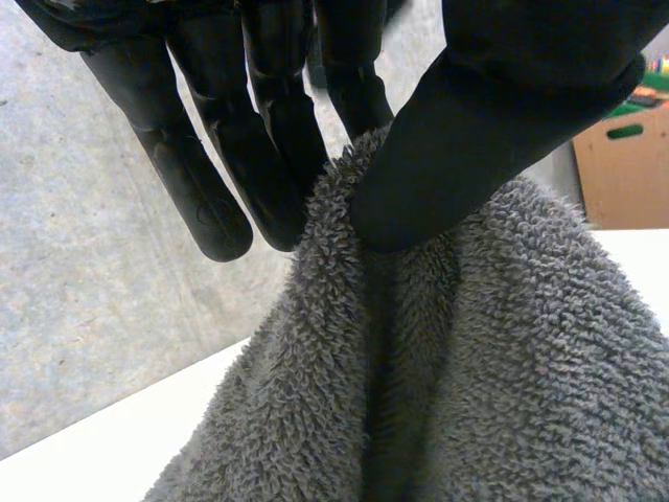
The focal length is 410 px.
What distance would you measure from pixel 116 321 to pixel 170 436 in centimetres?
24.7

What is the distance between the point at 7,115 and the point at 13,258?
0.21 meters

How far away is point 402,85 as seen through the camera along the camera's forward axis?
0.96 metres

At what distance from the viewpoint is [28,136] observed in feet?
2.00

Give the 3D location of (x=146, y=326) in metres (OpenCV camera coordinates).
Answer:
(-0.322, 0.124, 0.698)

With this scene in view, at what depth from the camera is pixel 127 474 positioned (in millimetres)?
474

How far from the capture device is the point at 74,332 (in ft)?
2.12

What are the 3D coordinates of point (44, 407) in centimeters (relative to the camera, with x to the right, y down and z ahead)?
(-45.0, 23.6, 62.8)

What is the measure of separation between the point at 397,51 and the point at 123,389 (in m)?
0.90

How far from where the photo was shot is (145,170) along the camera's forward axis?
27.14 inches

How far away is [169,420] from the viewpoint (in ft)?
1.85

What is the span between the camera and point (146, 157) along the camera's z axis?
689 mm

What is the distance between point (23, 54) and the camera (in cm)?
60.1

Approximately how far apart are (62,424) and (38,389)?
6.7 centimetres

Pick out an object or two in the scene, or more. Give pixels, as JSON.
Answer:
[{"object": "cardboard box", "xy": [627, 157]}, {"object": "towel", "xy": [470, 365]}]
